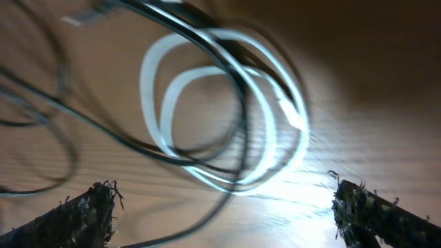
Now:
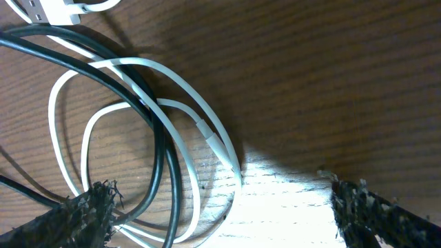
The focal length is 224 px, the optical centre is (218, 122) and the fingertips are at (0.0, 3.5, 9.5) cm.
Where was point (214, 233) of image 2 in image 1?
[272, 177]
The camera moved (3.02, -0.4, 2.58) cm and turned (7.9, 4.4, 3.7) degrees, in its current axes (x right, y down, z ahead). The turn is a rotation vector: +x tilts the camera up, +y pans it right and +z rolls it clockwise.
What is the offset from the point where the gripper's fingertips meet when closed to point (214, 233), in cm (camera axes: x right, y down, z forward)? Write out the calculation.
Same point in image 1: (272, 177)
Lens distortion: small
Without the rotation = (272, 177) rotated by (-7.9, -4.4, -3.7) degrees = (261, 207)
Parallax in x = 261 − 214 = 47 px
Pixels from centre = 261 − 218 = 43 px
Depth = (focal length × move right − pixels from centre × move ahead) / parallax = (224 × 3.02 − 43 × 2.58) / 47 = (676.48 − 110.94) / 47 = 565.54 / 47 = 12.0 cm
Right of the camera = (x − centre x) × depth / focal length = (214 − 218) × 12.0 / 224 = -0.2 cm
Down from the camera = (y − centre y) × depth / focal length = (233 − 122) × 12.0 / 224 = 5.9 cm
Offset = (right, down, depth) − fingertips = (-0.2, 5.9, 12.0) − (0.0, 3.5, 9.5) = (-0.2, 2.4, 2.5) cm
Is that point where the fingertips would close? no
